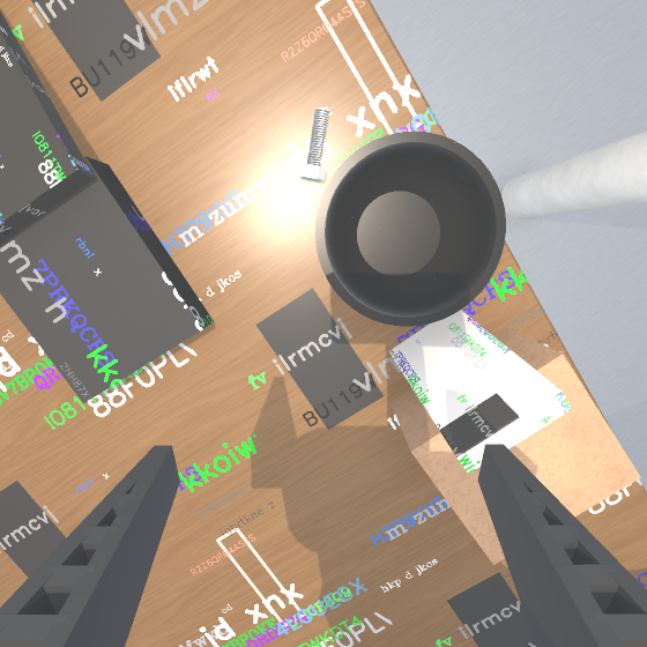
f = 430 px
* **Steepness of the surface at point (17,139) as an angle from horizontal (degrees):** 13 deg
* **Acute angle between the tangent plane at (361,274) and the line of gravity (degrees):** 43 deg
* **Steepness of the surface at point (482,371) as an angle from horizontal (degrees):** 75 deg
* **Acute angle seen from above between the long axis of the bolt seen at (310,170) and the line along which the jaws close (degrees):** 80 deg
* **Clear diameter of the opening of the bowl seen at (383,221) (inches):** 3.2 inches
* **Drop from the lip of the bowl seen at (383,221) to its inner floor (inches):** 1.3 inches
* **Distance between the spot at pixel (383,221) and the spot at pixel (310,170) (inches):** 1.9 inches
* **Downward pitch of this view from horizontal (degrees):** 79 deg
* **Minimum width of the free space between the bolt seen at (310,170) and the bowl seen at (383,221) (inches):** 0.6 inches
